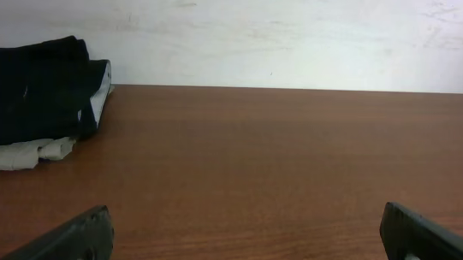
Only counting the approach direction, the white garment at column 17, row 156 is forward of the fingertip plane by 0.215 metres.
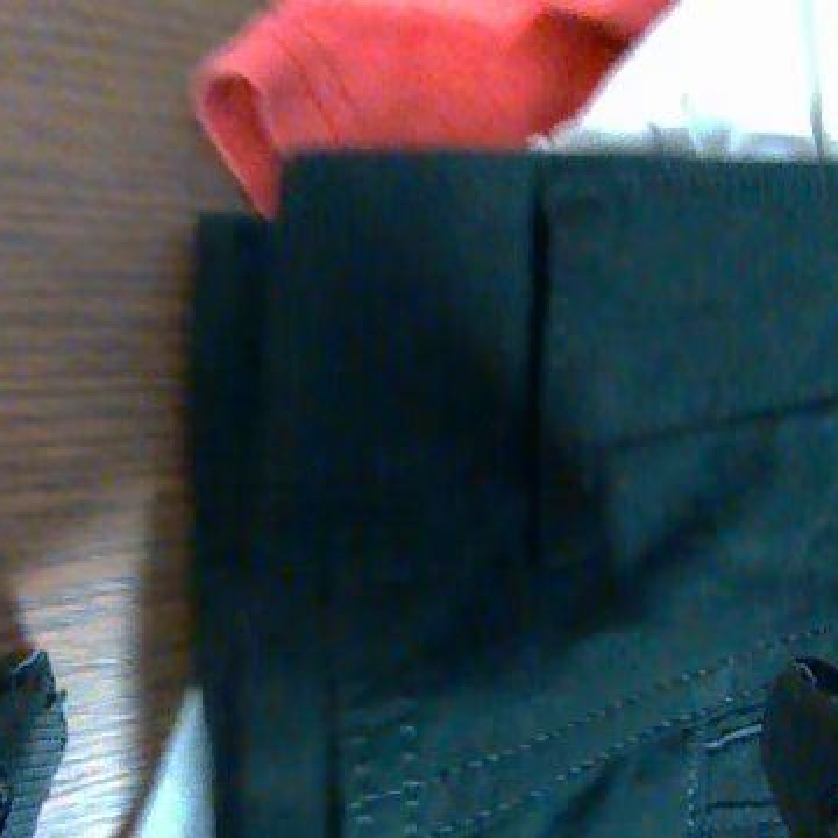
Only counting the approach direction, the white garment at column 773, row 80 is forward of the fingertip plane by 0.080 metres.
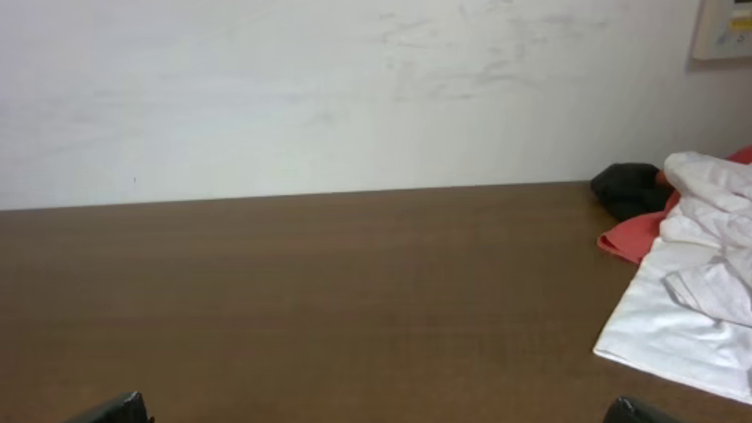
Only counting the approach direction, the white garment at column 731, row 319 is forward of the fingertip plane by 0.223 metres.
